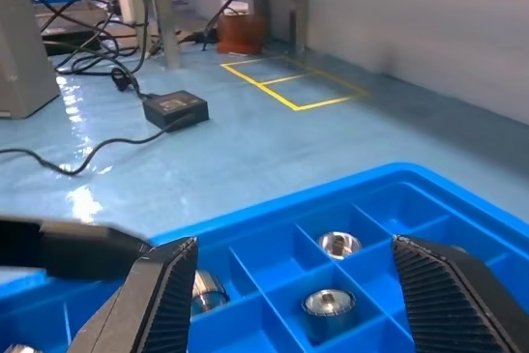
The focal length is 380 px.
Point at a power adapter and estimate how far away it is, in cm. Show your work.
Location: (163, 109)
Edge pixels: (146, 116), (207, 105)
Size in the image = sqrt((207 - 146)**2 + (116 - 105)**2) = 62 px
Physical size ~ 9.4 cm
Depth = focal length * physical size / size in the image = 380 * 9.4 / 62 = 57.6 cm
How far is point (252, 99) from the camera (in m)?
0.655
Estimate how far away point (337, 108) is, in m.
0.612
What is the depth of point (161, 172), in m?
0.462
